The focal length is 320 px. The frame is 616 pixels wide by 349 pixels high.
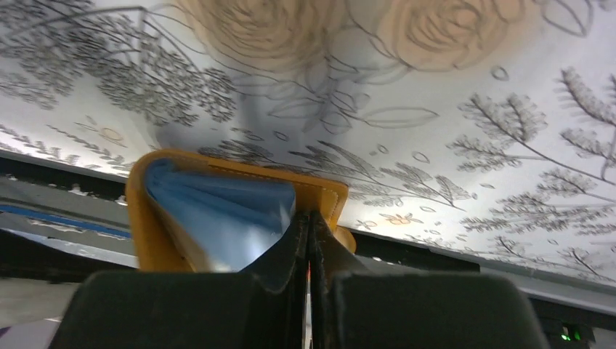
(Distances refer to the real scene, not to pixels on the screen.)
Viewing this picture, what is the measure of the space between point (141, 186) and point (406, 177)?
103 millimetres

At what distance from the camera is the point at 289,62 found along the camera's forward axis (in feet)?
0.268

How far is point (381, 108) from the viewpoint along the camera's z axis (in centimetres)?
9.0

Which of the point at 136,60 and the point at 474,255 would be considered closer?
the point at 136,60

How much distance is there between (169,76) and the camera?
9.3cm

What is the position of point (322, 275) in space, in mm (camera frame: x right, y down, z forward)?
(3, 23, 75)

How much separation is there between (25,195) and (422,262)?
0.263 meters

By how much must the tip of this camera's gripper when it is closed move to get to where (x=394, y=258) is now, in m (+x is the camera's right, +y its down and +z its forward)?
(0.052, 0.031, 0.044)

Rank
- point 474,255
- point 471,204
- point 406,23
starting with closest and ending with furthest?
point 406,23
point 471,204
point 474,255

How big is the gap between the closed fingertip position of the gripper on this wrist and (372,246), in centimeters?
6.1

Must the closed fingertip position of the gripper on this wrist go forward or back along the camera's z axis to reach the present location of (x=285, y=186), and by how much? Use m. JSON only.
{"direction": "back", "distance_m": 0.023}

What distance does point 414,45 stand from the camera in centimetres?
7.2

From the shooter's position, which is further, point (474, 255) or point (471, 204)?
point (474, 255)

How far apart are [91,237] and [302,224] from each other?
8.62 inches

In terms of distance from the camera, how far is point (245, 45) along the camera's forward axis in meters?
0.080

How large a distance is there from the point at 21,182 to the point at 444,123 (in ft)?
0.769

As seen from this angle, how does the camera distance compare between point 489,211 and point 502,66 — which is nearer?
point 502,66

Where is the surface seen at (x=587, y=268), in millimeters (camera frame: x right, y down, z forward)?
(140, 46, 157)

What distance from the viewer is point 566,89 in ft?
0.245

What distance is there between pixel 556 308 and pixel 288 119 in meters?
0.226

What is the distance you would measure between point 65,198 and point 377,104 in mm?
206

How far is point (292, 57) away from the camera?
0.264ft

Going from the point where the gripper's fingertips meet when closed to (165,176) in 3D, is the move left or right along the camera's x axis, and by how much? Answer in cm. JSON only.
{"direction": "left", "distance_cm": 5.7}

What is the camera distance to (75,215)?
0.224m

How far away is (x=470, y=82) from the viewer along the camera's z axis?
0.078 m

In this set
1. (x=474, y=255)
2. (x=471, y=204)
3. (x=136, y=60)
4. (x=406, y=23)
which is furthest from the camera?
(x=474, y=255)

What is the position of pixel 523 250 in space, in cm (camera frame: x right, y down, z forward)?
(10.4, 3.5, 15.2)
